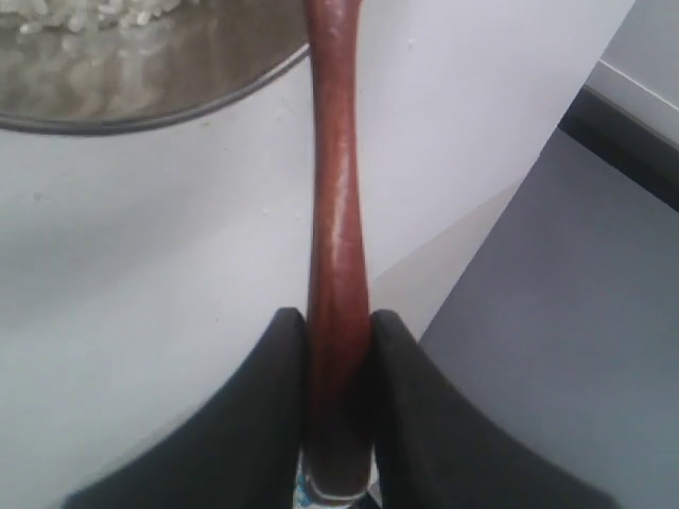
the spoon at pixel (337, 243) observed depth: 10.3 centimetres
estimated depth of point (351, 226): 10.4 centimetres
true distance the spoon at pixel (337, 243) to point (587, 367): 120.8 centimetres
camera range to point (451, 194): 53.6 centimetres
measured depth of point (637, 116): 99.9 centimetres
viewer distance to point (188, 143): 23.3 centimetres
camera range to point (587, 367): 114.3 centimetres
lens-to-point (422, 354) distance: 9.6 centimetres
